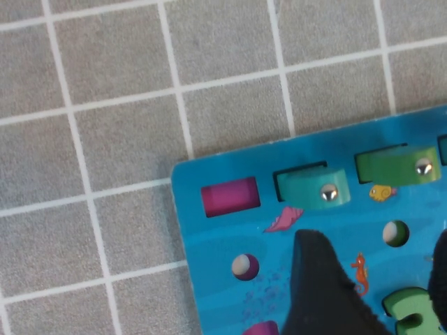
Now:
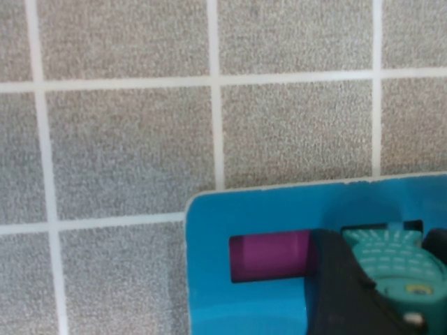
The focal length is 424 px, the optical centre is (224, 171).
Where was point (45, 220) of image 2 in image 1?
[84, 193]
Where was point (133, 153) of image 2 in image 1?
[132, 143]
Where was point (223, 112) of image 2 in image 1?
[186, 109]
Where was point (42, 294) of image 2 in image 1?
[87, 241]
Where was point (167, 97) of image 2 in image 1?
[149, 105]
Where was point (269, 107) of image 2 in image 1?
[215, 101]
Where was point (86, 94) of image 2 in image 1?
[99, 110]
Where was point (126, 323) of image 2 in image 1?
[143, 254]
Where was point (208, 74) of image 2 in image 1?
[172, 86]
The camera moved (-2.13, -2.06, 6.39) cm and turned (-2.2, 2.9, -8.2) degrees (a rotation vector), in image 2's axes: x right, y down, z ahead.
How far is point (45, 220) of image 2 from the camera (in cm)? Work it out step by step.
Match in image 1: (84, 193)
Lens distortion: small
Corrected for the turn = (84, 193) rotated by (2.2, -2.9, 8.2) degrees = (59, 155)
Shift in y = 155 − 220 = -65 px
Pixels from centre = 155 − 171 = -16 px
Depth = (focal length × move down − pixels from centre × move ahead) ÷ shift = (424 × (-2.06) − (-16) × 6.39) ÷ (-65) = (-873.44 − (-102.24)) ÷ (-65) = -771.2 ÷ (-65) = 11.9 cm
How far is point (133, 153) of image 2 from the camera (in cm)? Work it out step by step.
Match in image 1: (132, 143)
Lens distortion: small
Corrected for the turn = (132, 143) rotated by (2.2, -2.9, 8.2) degrees = (115, 112)
Shift in y = 112 − 153 = -41 px
Pixels from centre = 112 − 171 = -59 px
Depth = (focal length × move down − pixels from centre × move ahead) ÷ shift = (424 × (-2.06) − (-59) × 6.39) ÷ (-41) = (-873.44 − (-377.01)) ÷ (-41) = -496.43 ÷ (-41) = 12.1 cm
